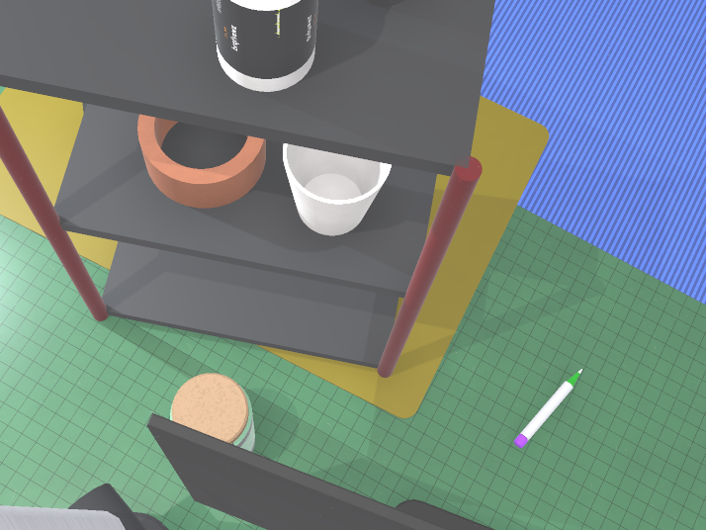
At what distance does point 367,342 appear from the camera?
1.051 meters

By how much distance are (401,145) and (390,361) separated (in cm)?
42.7

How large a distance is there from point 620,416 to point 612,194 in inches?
39.85

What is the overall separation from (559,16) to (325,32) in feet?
5.337

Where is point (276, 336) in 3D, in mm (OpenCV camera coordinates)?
(-80, 75, 1047)

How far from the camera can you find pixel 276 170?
850mm

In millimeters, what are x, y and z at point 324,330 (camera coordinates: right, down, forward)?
(-30, 69, 1052)

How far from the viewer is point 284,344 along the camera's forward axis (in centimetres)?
104.4

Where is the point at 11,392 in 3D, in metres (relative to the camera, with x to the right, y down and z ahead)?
(-0.350, 0.130, 1.025)

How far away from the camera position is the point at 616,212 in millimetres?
1985

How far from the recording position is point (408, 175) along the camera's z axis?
2.812 ft

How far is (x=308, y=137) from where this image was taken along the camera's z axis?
1.965 feet

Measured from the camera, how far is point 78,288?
0.954 metres

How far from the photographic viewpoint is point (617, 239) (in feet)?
6.446

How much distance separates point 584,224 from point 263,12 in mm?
1530

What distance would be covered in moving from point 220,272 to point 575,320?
0.391 meters

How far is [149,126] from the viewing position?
803 millimetres

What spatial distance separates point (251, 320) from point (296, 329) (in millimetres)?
48
